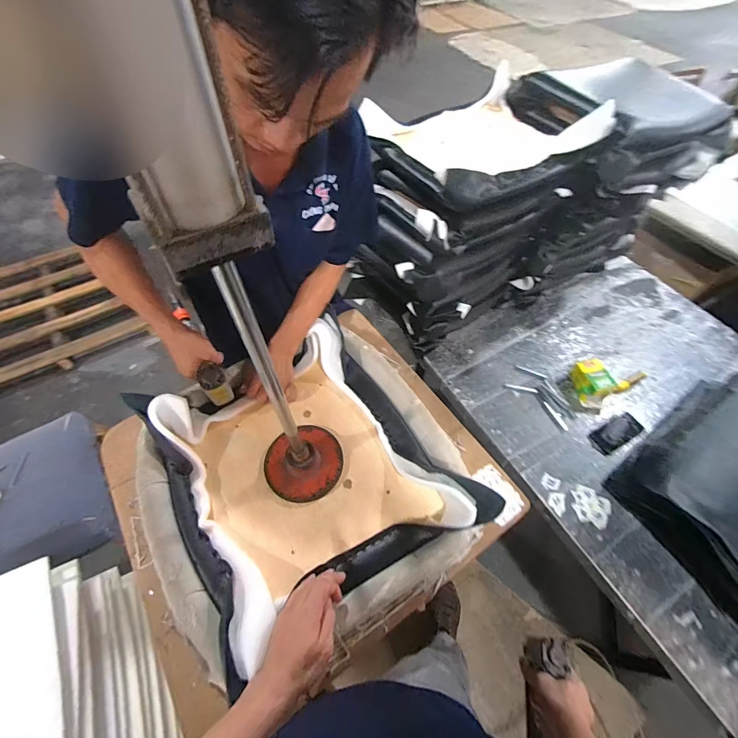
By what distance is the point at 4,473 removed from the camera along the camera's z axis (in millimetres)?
1051

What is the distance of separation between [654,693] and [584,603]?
395 millimetres

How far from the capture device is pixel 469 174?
858mm

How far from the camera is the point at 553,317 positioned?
4.491 ft

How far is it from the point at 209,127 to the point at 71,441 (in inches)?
50.65

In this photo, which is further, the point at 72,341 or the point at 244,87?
the point at 72,341

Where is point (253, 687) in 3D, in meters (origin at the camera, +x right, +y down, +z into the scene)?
(-0.143, 0.393, 0.448)

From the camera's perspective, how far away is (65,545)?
0.981 meters

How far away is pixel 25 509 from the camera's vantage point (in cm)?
101.6

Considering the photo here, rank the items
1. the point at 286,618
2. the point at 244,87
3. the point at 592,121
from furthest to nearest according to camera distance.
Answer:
1. the point at 592,121
2. the point at 286,618
3. the point at 244,87

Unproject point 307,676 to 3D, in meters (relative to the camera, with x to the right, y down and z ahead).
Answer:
(-0.078, 0.389, 0.457)

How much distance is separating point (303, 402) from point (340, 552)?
298 millimetres

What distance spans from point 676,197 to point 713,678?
2400 millimetres

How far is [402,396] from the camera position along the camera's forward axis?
2.489 feet

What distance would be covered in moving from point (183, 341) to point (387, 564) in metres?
0.531

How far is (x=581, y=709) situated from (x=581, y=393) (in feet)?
2.829

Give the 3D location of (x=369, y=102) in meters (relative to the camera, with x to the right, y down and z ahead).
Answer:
(0.001, -0.733, 0.997)

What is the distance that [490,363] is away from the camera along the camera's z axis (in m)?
1.241

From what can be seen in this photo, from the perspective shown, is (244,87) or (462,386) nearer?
(244,87)

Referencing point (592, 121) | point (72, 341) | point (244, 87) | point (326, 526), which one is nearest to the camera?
point (244, 87)

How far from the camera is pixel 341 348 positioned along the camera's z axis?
0.818m

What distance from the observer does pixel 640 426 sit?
1.113 metres

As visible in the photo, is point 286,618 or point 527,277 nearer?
point 286,618
